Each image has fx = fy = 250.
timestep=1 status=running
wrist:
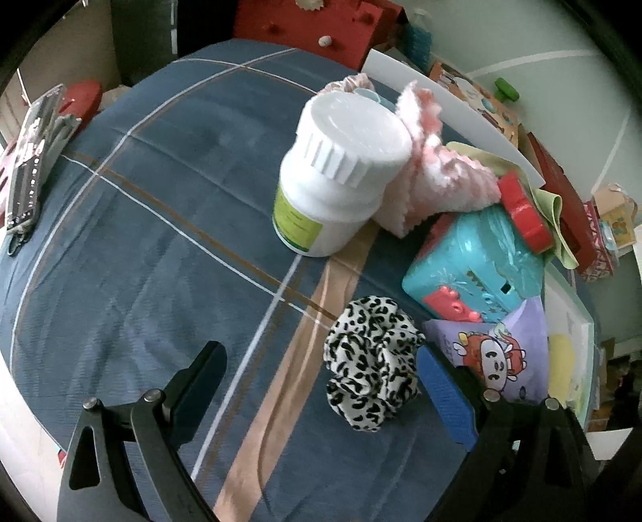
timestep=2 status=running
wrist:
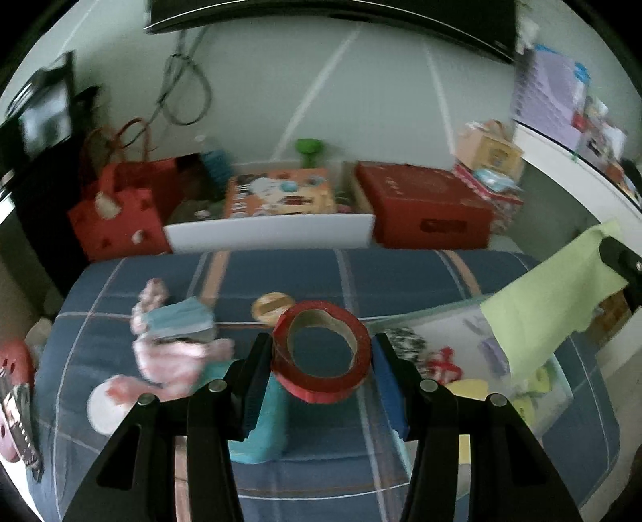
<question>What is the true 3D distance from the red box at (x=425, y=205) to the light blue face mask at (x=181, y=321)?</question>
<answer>~510 mm</answer>
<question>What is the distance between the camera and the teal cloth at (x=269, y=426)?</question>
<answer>~153 mm</answer>
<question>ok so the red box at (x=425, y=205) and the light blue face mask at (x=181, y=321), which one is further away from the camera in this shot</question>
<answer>the red box</answer>
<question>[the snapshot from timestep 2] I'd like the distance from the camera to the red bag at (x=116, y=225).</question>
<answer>~388 mm</answer>
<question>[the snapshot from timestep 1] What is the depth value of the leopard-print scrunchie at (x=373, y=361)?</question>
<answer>~133 mm</answer>
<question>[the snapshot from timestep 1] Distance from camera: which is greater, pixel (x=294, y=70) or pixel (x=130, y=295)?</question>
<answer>pixel (x=294, y=70)</answer>
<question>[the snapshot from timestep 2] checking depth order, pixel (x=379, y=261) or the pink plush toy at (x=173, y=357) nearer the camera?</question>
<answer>the pink plush toy at (x=173, y=357)</answer>
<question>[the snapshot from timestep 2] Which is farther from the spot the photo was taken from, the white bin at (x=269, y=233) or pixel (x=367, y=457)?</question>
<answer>the white bin at (x=269, y=233)</answer>
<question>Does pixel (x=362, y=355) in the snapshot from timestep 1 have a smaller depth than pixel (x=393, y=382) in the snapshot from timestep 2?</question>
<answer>no</answer>
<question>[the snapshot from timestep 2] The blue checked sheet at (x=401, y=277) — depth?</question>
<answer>~382 mm</answer>
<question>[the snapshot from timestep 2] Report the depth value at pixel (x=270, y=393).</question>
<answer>~171 mm</answer>
